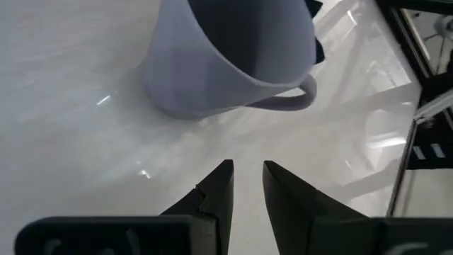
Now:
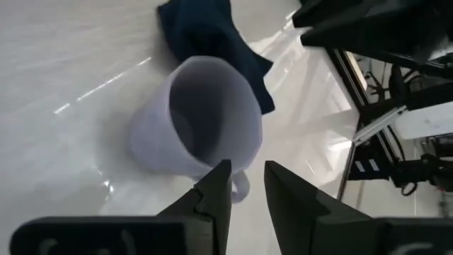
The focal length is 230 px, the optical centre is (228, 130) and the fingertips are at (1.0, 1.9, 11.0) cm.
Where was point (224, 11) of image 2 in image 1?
out of view
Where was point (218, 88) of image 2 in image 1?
[255, 5]
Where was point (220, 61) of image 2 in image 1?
out of view
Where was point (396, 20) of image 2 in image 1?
out of view
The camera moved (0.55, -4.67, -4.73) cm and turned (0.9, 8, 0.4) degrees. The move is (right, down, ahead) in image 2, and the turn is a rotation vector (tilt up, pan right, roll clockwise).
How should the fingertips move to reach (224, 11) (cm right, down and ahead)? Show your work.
Match in image 1: out of view, so can't triangulate
Depth ≈ 30.0 cm
Right of the camera ≈ -0.5 cm
Down from the camera ≈ -15.7 cm
From the fingertips = (right, down, depth) - fingertips = (-0.5, -15.7, 30.0) - (1.0, 1.9, 11.0) = (-1.5, -17.6, 19.0) cm
Would the fingertips close on that exact spot? no
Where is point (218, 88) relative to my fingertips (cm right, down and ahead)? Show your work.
Match in image 1: (255, 5)
Lens distortion: small
Without the rotation = (255, 5) rotated by (-0.9, -8, -0.4) degrees = (222, 10)
Parallax in y = 10 - 88 = -78 px
Pixels from centre = 10 - 130 = -120 px
Depth = (focal length * move down - pixels from centre * move ahead) / parallax = (230 * (-4.67) - (-120) * (-4.73)) / (-78) = (-1074.1 - 567.6) / (-78) = -1641.7 / (-78) = 21.0 cm
Right of the camera = (x - centre x) * depth / focal length = (218 - 228) * 21.0 / 230 = -0.9 cm
Down from the camera = (y - centre y) * depth / focal length = (88 - 130) * 21.0 / 230 = -3.8 cm
From the fingertips = (right, down, depth) - fingertips = (-0.9, -3.8, 21.0) - (1.0, 1.9, 11.0) = (-1.9, -5.7, 10.0) cm
Would the fingertips close on that exact spot? no
